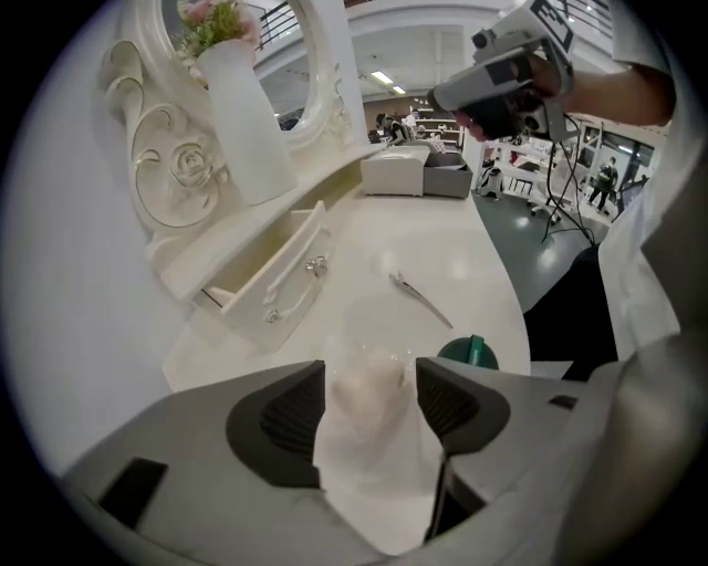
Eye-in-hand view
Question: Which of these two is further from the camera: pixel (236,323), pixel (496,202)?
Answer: pixel (496,202)

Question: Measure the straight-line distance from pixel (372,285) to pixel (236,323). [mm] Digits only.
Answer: 144

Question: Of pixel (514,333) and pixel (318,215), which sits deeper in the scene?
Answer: pixel (318,215)

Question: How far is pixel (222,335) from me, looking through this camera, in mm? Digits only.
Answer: 172

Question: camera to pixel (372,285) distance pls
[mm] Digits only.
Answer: 199

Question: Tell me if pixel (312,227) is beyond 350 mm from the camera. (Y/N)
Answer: N.

